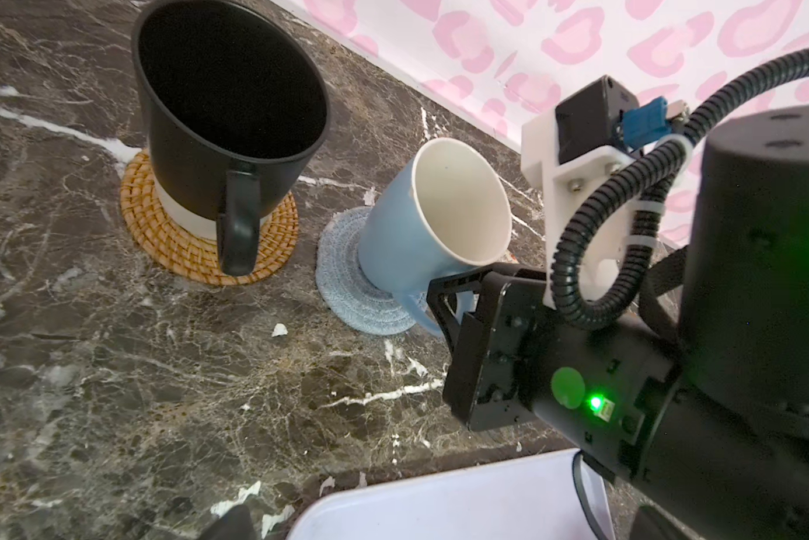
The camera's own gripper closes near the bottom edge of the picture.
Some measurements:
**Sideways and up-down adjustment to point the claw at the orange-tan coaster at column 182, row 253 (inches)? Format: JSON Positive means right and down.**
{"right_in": -6.2, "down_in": -0.1}

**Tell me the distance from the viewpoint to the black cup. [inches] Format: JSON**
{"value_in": 6.9}

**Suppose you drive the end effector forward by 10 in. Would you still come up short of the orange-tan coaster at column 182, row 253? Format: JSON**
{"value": false}

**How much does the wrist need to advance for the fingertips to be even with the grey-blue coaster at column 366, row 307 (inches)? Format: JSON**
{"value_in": 8.5}

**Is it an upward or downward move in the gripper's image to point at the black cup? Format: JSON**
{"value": "up"}

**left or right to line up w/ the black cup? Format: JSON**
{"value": "left"}

